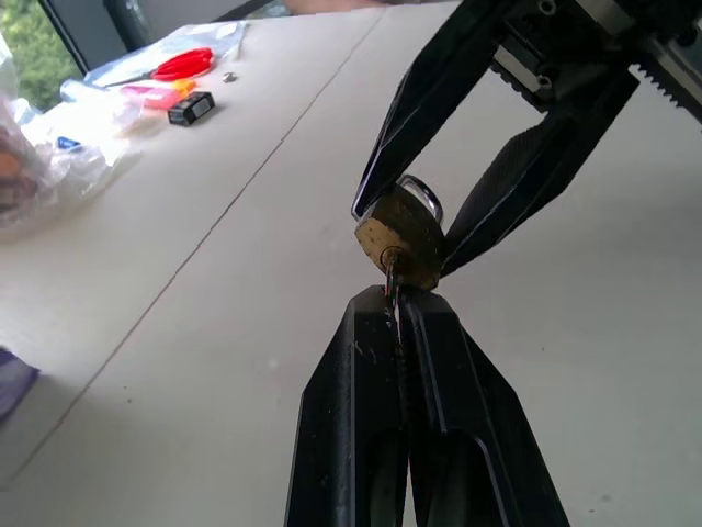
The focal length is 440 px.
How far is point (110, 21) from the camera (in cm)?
78.3
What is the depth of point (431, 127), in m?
0.106
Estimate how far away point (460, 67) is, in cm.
10.6
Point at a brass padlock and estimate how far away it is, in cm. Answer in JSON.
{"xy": [398, 231], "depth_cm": 9.8}
